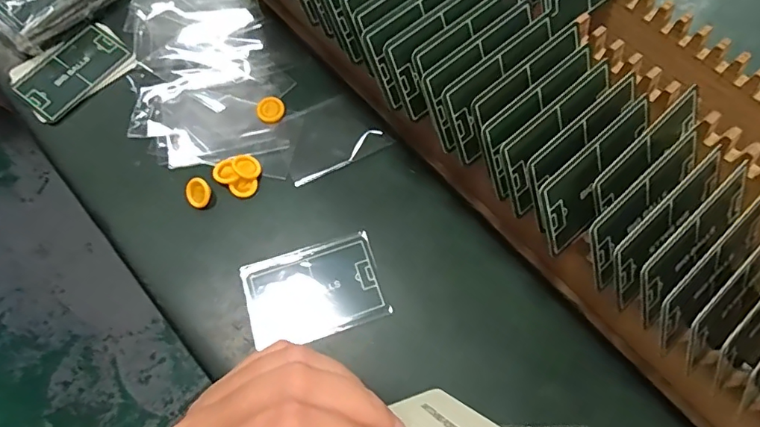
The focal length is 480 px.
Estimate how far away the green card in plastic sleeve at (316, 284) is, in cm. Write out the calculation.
Endpoints: (248, 313), (376, 274)
True size: about 8.9 cm
Apparent size = sqrt((376 - 248)^2 + (313 - 274)^2) = 134 px
Depth = focal length * true size / apparent size = 480 * 8.9 / 134 = 31.9 cm
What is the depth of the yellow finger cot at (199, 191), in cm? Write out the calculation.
Endpoints: (197, 176), (197, 209)
True size: about 2.3 cm
Apparent size = 209 - 176 = 33 px
Depth = focal length * true size / apparent size = 480 * 2.3 / 33 = 33.5 cm
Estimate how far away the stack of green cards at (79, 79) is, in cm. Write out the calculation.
Endpoints: (24, 102), (117, 35)
True size: about 9.2 cm
Apparent size = sqrt((117 - 24)^2 + (102 - 35)^2) = 115 px
Depth = focal length * true size / apparent size = 480 * 9.2 / 115 = 38.4 cm
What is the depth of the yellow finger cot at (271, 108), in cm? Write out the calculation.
Endpoints: (255, 109), (286, 109)
True size: about 2.3 cm
Apparent size = 286 - 255 = 31 px
Depth = focal length * true size / apparent size = 480 * 2.3 / 31 = 35.6 cm
